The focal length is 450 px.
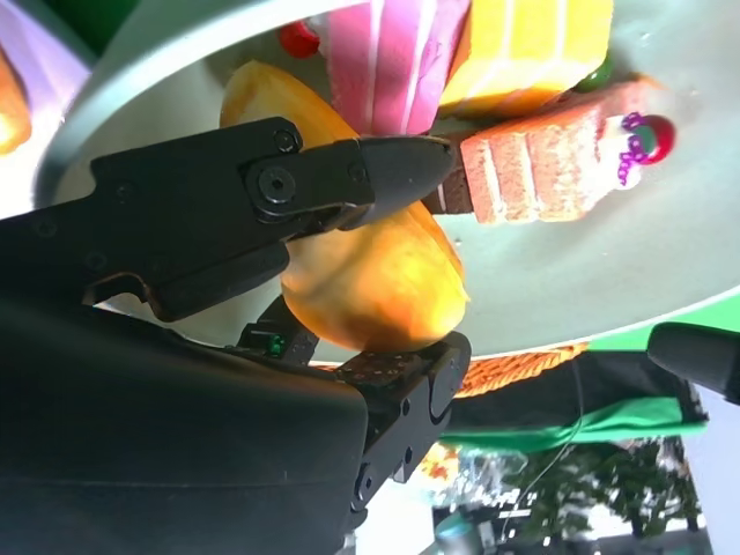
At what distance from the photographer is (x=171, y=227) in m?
0.070

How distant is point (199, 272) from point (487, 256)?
184mm

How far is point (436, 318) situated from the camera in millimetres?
122

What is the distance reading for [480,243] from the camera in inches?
9.26

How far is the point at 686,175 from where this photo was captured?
18.9 centimetres

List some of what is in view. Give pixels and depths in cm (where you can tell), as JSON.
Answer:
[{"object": "roll", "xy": [372, 286], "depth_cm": 11.2}, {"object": "brown cake slice", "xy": [542, 165]}]

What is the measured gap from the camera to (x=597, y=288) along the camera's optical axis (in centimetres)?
21.6

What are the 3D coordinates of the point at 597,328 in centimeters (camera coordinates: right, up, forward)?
(10.5, -2.5, 21.2)

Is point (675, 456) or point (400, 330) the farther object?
point (675, 456)

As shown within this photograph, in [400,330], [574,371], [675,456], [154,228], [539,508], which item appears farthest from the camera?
[539,508]

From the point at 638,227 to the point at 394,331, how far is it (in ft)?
0.493

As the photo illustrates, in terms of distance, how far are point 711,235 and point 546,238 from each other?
0.224ft

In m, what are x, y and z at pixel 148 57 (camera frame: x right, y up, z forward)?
(-0.037, 0.036, 0.072)

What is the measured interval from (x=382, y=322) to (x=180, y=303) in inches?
2.16

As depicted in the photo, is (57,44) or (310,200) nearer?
(310,200)

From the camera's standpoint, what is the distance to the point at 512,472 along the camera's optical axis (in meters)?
0.940

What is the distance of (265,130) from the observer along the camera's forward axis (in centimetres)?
8.2

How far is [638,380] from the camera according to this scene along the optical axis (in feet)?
3.151
